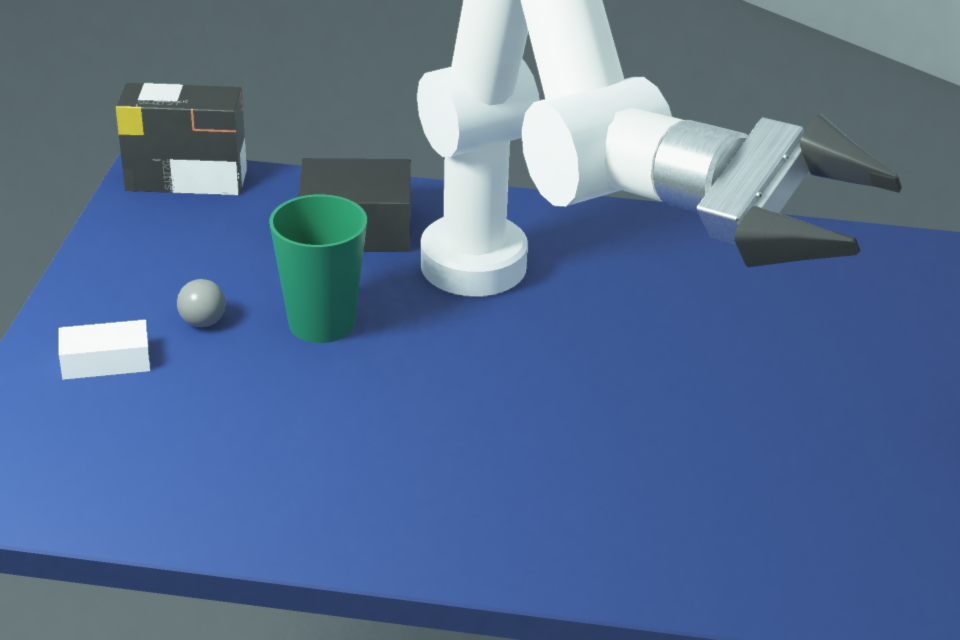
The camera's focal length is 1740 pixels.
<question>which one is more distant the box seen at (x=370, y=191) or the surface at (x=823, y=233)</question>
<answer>The box seen at (x=370, y=191).</answer>
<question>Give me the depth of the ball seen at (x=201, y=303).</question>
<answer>Approximately 1.52 metres.</answer>
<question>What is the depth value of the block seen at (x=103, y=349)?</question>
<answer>Approximately 1.48 metres.</answer>
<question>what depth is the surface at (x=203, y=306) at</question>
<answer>Approximately 1.52 metres.</answer>
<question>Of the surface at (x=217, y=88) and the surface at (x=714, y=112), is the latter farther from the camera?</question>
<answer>Yes.</answer>
